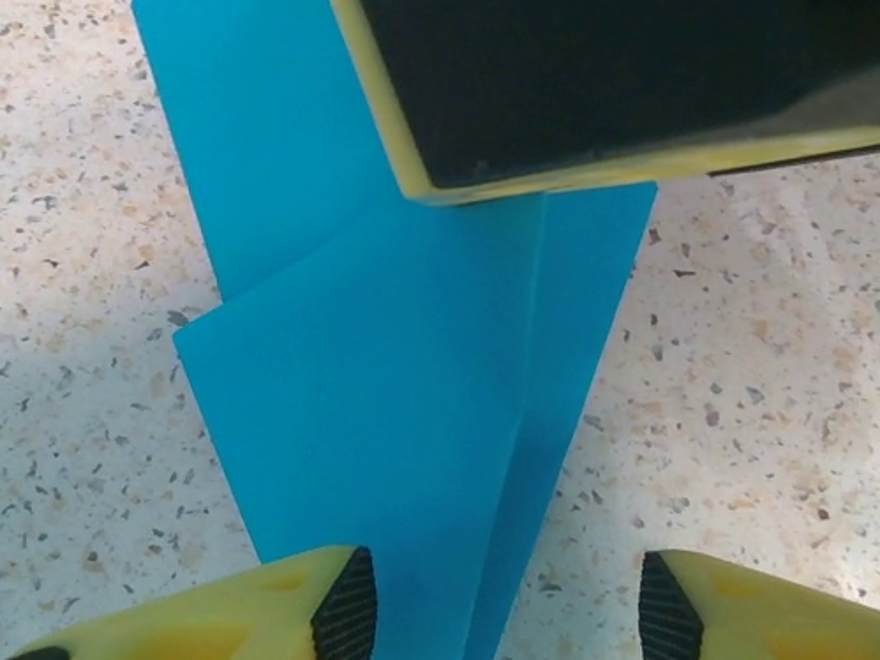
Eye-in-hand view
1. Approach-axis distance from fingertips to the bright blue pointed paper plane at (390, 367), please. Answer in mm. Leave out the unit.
36
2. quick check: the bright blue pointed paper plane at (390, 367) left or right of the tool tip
left
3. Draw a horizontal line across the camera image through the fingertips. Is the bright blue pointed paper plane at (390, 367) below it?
no
